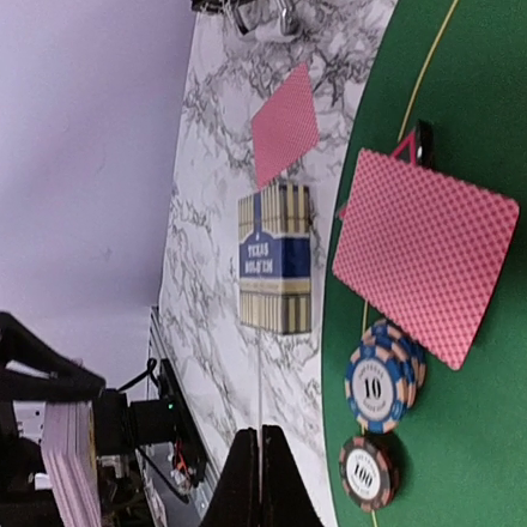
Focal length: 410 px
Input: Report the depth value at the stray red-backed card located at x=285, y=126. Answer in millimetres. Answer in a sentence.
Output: The camera sees the stray red-backed card located at x=285, y=126 at a depth of 278 mm.
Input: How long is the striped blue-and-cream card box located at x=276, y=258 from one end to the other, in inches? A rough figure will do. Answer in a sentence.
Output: Taking its longest dimension, the striped blue-and-cream card box located at x=276, y=258 measures about 4 in.
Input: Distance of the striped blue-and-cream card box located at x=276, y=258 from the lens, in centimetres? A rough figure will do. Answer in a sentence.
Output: The distance between the lens and the striped blue-and-cream card box located at x=276, y=258 is 25 cm.
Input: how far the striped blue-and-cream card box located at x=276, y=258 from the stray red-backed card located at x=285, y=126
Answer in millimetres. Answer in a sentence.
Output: A string stretched from the striped blue-and-cream card box located at x=276, y=258 to the stray red-backed card located at x=285, y=126 would measure 95 mm.
